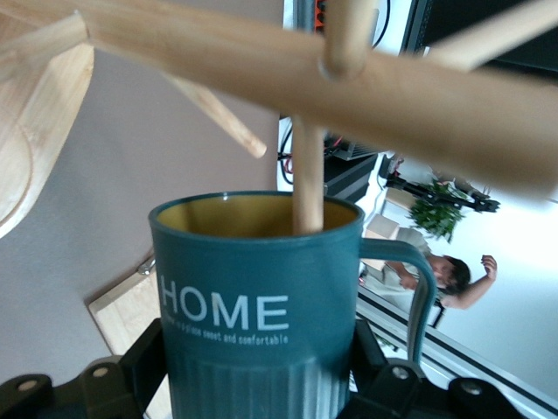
- Quick one: depth of the handle at (419, 297), in mm? Return JSON.
- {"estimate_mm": 144}
- Tell me if the cup at (262, 297) is nearer to the camera than 200 millimeters. Return JSON.
- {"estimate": true}
- Estimate the distance between the camera and the spot at (245, 170). Give it in mm. Return JSON.
- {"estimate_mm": 485}
